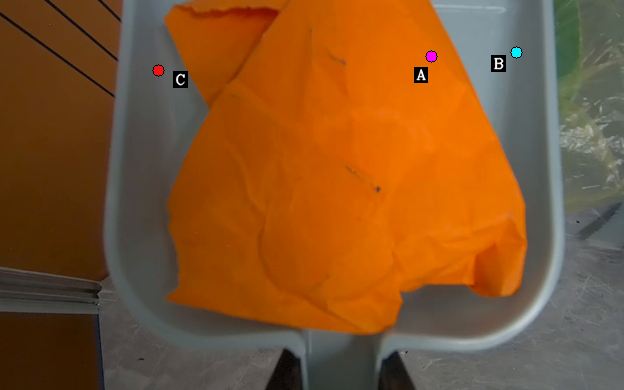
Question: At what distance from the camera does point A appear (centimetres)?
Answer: 6.9cm.

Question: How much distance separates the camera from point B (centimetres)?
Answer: 9.1cm.

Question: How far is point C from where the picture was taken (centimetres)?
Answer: 9.9cm.

